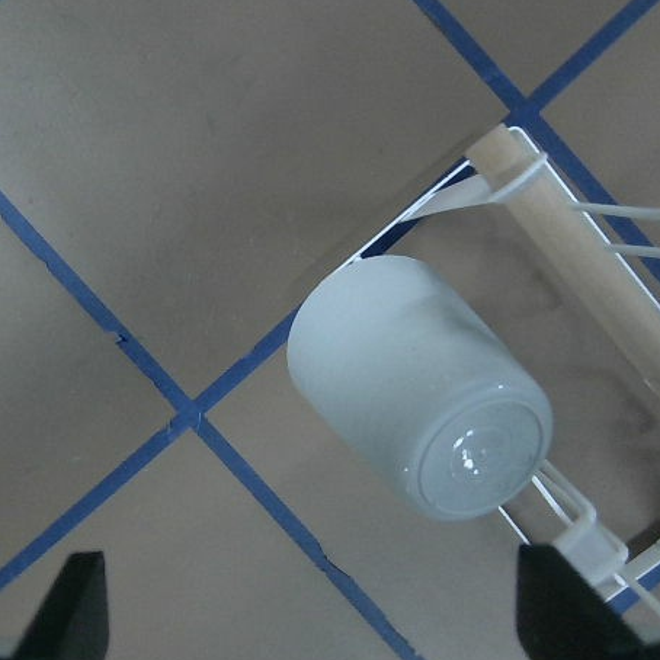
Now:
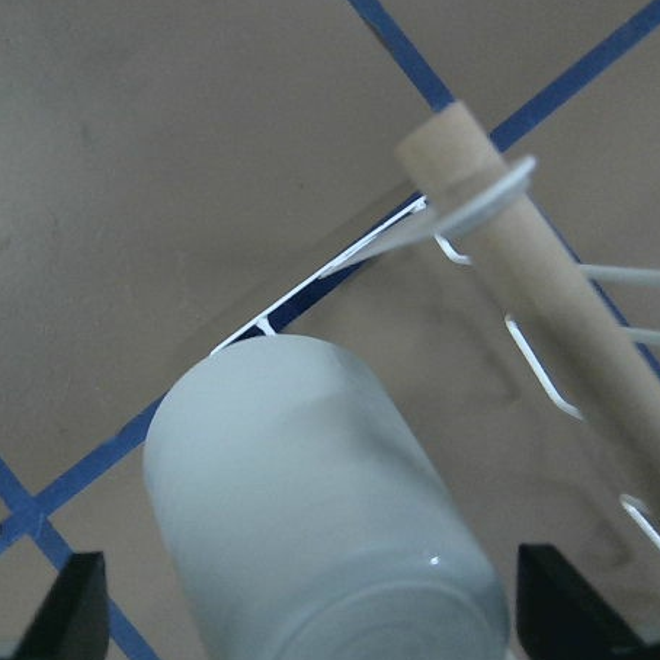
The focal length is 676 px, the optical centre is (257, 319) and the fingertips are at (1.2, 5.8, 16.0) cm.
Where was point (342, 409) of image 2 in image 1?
[433, 304]
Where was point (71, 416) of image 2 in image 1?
[217, 340]
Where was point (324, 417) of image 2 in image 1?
[422, 311]
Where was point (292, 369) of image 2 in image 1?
[395, 281]
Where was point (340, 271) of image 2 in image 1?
[416, 218]
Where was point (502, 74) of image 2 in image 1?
[538, 46]
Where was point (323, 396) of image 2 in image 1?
[419, 297]
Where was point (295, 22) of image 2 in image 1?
[368, 19]
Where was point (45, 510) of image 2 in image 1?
[202, 409]
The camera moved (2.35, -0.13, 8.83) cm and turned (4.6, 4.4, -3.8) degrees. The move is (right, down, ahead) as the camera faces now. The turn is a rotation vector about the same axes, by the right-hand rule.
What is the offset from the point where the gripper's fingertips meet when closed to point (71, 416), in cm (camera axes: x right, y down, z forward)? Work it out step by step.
In image 1: (217, 340)
Lens distortion: small
Corrected for the turn = (217, 340) rotated by (-4.6, -4.4, 3.8) degrees = (161, 390)
Parallax in x = 161 − 71 = 90 px
Pixels from centre = 161 − 257 = -96 px
Depth = (focal length × move right − pixels from centre × move ahead) ÷ parallax = (676 × 2.35 − (-96) × 8.83) ÷ 90 = (1588.6 − (-847.68)) ÷ 90 = 2436.28 ÷ 90 = 27.1 cm
Right of the camera = (x − centre x) × depth ÷ focal length = (71 − 257) × 27.1 ÷ 676 = -7.5 cm
Down from the camera = (y − centre y) × depth ÷ focal length = (416 − 319) × 27.1 ÷ 676 = 3.9 cm
From the fingertips = (right, down, depth) − fingertips = (-7.5, 3.9, 27.1) − (1.2, 5.8, 16.0) = (-8.7, -1.9, 11.1) cm
Between the fingers? no
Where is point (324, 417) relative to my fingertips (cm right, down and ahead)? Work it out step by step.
In image 1: (422, 311)
Lens distortion: small
Corrected for the turn = (422, 311) rotated by (-4.6, -4.4, 3.8) degrees = (367, 374)
Parallax in x = 367 − 324 = 43 px
Pixels from centre = 367 − 257 = 110 px
Depth = (focal length × move right − pixels from centre × move ahead) ÷ parallax = (676 × 2.35 − 110 × 8.83) ÷ 43 = (1588.6 − 971.3) ÷ 43 = 617.3 ÷ 43 = 14.4 cm
Right of the camera = (x − centre x) × depth ÷ focal length = (324 − 257) × 14.4 ÷ 676 = 1.4 cm
Down from the camera = (y − centre y) × depth ÷ focal length = (417 − 319) × 14.4 ÷ 676 = 2.1 cm
From the fingertips = (right, down, depth) − fingertips = (1.4, 2.1, 14.4) − (1.2, 5.8, 16.0) = (0.2, -3.7, -1.6) cm
Between the fingers? no
